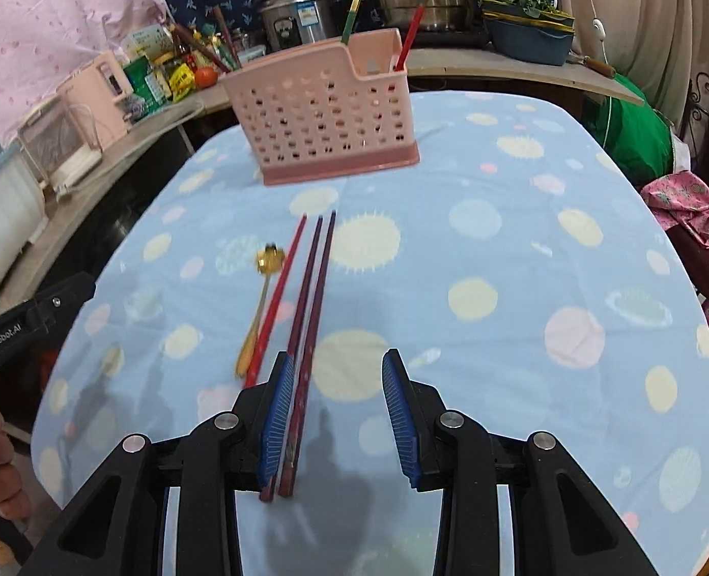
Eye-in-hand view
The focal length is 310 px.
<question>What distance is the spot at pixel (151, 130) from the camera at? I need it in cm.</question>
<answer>49.9 cm.</answer>
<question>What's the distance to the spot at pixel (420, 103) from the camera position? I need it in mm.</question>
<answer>434 mm.</answer>
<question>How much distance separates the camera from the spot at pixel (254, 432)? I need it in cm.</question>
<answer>7.4 cm.</answer>
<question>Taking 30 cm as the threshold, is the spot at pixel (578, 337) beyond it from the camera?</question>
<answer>No.</answer>
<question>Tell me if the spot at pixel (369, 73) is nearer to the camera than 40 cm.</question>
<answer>Yes.</answer>
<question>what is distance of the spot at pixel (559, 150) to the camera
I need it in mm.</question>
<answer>303 mm.</answer>
